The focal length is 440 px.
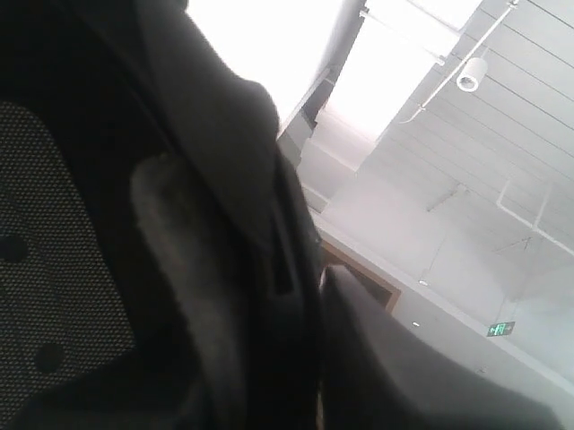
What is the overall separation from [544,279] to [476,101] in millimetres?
1996

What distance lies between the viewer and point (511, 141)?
149.53 inches

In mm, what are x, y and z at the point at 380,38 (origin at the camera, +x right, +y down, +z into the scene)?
(565, -926, 2638)

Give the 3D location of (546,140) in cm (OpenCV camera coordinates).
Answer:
(212.2, -44.3, 362.5)

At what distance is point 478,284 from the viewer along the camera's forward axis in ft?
14.63

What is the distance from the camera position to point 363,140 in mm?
3570

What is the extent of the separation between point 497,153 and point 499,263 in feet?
4.03

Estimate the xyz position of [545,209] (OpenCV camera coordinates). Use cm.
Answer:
(244.6, 13.8, 419.2)

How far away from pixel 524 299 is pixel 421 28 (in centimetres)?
313.0

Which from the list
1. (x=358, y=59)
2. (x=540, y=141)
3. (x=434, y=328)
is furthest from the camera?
(x=434, y=328)

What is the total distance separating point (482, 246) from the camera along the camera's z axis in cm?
460.9

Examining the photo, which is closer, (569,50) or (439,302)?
(569,50)

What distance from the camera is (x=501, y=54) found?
10.514 ft

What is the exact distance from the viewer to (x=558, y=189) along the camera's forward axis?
155.35 inches

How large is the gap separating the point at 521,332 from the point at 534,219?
1.09 metres

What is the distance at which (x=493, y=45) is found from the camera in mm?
3184

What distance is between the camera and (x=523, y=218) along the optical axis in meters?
4.34

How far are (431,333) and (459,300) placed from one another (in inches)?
21.90

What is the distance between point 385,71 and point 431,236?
7.968 feet

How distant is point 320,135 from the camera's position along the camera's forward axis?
12.484 ft

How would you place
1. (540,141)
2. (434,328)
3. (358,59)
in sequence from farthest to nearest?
(434,328) > (540,141) > (358,59)

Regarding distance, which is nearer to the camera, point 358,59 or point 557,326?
point 358,59
